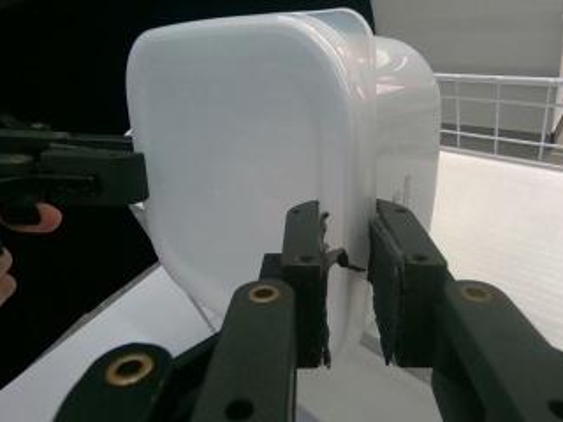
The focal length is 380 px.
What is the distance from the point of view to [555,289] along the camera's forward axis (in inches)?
6.15

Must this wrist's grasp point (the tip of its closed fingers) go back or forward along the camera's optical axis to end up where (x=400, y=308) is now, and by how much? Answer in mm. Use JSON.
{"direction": "back", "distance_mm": 38}

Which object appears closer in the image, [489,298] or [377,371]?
[489,298]

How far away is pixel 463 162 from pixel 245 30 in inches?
7.07

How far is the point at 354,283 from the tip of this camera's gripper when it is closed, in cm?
1.6

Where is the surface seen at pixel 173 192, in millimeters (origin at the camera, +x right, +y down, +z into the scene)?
(-51, -9, 187)

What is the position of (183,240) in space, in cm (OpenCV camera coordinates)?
(-4.8, 1.4, 19.5)

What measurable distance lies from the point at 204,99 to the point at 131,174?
0.175 feet

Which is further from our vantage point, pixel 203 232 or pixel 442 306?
pixel 203 232

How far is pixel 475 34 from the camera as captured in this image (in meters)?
1.476

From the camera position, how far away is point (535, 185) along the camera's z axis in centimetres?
20.5

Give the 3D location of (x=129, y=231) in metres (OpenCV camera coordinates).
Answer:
(-0.422, 0.057, 1.106)

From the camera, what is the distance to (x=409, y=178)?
0.157 metres

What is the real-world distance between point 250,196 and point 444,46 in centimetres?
175.3

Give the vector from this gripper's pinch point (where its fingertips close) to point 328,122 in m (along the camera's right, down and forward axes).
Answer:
(-0.006, -0.030, -0.011)

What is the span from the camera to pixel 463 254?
184mm

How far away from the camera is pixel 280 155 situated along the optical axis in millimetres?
127

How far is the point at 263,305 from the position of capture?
6.5 cm

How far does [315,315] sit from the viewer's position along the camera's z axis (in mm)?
74

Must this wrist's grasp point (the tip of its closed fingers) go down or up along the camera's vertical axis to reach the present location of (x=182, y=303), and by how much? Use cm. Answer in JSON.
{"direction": "down", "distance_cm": 11.3}

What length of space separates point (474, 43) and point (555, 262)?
1.653 m

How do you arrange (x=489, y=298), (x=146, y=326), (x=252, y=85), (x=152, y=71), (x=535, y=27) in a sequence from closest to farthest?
1. (x=489, y=298)
2. (x=252, y=85)
3. (x=152, y=71)
4. (x=146, y=326)
5. (x=535, y=27)

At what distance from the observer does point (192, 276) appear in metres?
0.196

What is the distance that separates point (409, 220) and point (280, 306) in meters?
0.043

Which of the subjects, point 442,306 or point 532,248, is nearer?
point 442,306

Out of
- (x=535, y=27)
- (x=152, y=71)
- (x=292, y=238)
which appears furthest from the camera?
(x=535, y=27)

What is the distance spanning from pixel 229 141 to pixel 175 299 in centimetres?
41.3
